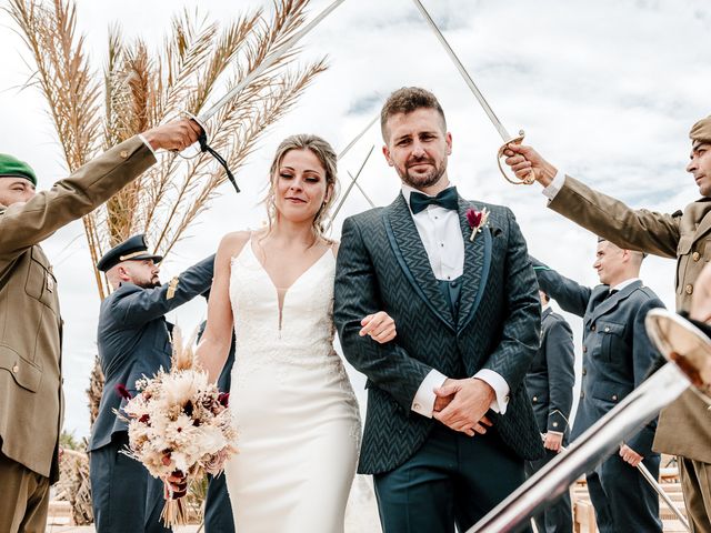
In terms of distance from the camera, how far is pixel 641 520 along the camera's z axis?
4945 mm

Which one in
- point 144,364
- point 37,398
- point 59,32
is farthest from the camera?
point 59,32

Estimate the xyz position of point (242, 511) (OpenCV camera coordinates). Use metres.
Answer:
(-0.48, 1.05, 3.17)

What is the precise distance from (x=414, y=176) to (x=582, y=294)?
411 centimetres

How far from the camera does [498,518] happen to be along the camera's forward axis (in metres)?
1.07

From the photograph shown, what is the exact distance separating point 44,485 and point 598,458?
3131 millimetres

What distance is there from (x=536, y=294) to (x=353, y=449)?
103cm

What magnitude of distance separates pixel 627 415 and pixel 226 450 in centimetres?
220

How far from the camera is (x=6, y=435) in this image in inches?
125

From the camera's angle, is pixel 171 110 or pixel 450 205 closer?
pixel 450 205

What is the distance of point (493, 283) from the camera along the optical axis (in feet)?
8.99

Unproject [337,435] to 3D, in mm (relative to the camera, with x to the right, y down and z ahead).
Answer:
(-77, 712, 3117)

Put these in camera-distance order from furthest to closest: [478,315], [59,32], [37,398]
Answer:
[59,32] > [37,398] > [478,315]

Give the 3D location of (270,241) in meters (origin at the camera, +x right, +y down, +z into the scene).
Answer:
(-0.41, -0.12, 3.60)

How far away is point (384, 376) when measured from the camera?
2.58 metres

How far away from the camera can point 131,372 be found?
5.51 metres

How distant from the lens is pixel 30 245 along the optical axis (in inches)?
135

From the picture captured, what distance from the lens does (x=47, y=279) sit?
368 cm

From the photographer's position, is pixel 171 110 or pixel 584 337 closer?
pixel 584 337

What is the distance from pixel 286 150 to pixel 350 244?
829 millimetres

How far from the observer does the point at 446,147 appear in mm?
3004

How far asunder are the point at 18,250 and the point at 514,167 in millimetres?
2267

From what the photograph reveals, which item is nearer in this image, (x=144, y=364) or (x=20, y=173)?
(x=20, y=173)
